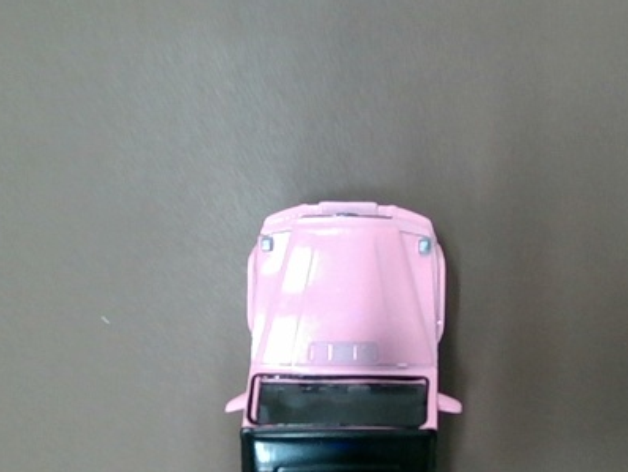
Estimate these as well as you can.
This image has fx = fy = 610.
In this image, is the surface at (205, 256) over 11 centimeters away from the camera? Yes
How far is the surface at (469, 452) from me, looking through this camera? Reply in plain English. The estimated depth of the surface at (469, 452) from the camera is 18.1 centimeters.
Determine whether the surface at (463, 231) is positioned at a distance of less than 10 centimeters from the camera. No
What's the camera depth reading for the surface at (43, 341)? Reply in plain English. Measured from the camera, the surface at (43, 341) is 19.9 centimeters away.
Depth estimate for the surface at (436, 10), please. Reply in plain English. The surface at (436, 10) is at a depth of 18.5 centimeters.
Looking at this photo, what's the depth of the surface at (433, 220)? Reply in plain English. The surface at (433, 220) has a depth from the camera of 18.4 centimeters.
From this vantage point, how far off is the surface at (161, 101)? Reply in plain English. The surface at (161, 101) appears at a camera distance of 19.5 centimeters.
